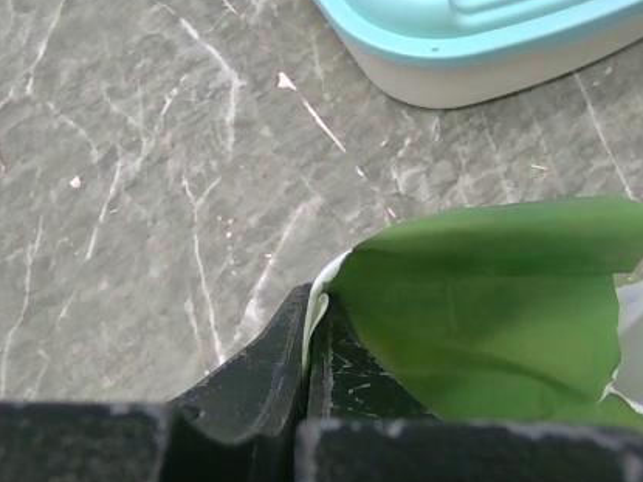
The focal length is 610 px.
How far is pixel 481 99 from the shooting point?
1.388 feet

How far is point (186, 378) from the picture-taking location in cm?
38.4

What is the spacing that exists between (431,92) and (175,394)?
0.257 m

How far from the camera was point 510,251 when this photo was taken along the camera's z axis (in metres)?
0.136

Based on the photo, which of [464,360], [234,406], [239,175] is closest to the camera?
[234,406]

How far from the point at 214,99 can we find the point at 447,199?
0.661 feet

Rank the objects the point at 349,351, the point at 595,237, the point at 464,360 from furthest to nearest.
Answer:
the point at 464,360 → the point at 595,237 → the point at 349,351

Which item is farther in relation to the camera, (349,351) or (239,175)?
(239,175)

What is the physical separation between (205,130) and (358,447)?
45.5 cm

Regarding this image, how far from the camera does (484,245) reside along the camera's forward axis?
133 mm

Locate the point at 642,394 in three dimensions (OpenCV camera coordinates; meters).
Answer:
(0.093, 0.044, 0.172)

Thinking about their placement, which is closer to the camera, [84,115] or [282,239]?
[282,239]

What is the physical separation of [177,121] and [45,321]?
17.6 cm

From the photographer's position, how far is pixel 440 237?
13.0cm

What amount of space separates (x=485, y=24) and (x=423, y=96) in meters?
0.081

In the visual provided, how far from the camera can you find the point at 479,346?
0.156 m

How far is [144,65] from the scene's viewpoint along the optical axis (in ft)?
1.669

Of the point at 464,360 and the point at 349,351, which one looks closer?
the point at 349,351

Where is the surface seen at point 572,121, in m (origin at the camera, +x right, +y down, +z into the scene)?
(0.177, -0.084, 0.419)

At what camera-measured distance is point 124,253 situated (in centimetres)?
43.1

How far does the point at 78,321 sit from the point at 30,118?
19.4 centimetres

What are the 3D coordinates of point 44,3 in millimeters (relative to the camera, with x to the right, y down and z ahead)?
(-257, -220, 564)

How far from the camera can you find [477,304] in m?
0.151
